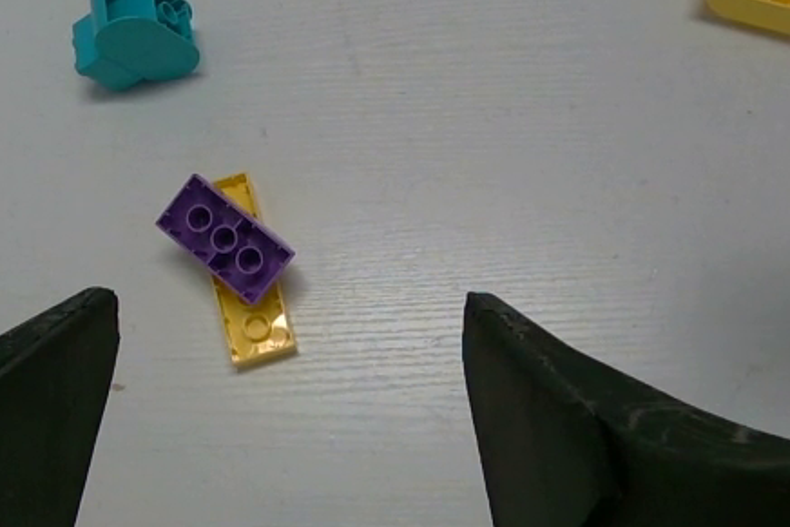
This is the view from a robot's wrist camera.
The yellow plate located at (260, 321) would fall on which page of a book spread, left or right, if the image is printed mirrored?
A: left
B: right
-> B
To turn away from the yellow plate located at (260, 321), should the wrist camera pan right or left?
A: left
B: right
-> B
